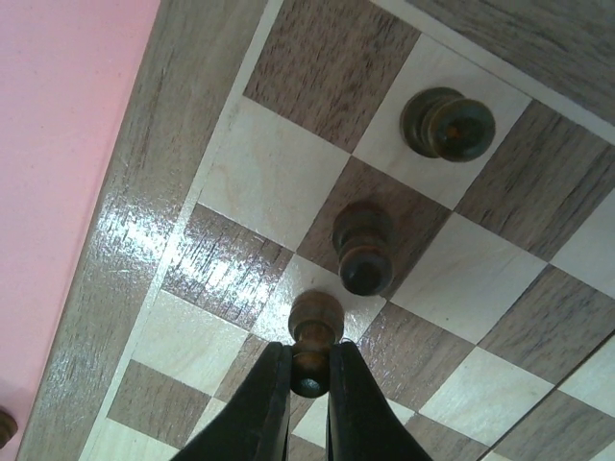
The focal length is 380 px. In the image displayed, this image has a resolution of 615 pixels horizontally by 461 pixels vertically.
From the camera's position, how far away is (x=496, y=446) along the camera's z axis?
0.401 feet

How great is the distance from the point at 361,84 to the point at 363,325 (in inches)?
2.59

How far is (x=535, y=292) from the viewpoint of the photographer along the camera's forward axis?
0.10 meters

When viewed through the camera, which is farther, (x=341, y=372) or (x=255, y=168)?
(x=255, y=168)

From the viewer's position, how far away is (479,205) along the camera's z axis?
0.09 m

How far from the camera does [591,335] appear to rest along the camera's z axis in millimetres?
105

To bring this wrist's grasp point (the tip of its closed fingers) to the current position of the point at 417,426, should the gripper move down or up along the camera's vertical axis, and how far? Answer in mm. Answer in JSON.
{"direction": "down", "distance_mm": 31}

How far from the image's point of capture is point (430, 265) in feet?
0.33

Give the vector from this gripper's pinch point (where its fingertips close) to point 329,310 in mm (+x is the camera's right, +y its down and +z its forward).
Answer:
(5, -12, 8)

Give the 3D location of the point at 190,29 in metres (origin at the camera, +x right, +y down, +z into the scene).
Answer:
(-0.027, -0.046, 0.086)

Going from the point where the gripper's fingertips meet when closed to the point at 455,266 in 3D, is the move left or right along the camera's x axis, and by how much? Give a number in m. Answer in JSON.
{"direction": "right", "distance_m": 0.038}

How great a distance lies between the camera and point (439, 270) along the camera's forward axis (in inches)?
4.00

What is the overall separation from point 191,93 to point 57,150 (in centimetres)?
6.2

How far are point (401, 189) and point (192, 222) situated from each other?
5.6cm

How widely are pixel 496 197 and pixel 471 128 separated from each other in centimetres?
3.7

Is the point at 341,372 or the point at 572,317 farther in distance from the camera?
the point at 572,317

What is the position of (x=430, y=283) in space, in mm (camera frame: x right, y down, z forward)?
(34, 15, 103)

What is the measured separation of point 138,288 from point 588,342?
0.13 meters

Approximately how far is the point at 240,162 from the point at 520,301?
0.08m

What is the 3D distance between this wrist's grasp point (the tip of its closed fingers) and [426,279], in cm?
3.8

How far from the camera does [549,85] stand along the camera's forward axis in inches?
3.28

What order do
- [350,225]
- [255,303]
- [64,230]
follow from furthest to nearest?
[64,230] > [255,303] > [350,225]

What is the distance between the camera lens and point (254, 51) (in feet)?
0.28

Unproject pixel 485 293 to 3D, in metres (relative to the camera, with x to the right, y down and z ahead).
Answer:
(0.049, 0.017, 0.103)

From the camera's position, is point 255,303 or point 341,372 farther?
point 255,303

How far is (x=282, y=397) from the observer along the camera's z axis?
0.230 ft

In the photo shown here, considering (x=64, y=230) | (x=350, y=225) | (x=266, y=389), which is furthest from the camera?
(x=64, y=230)
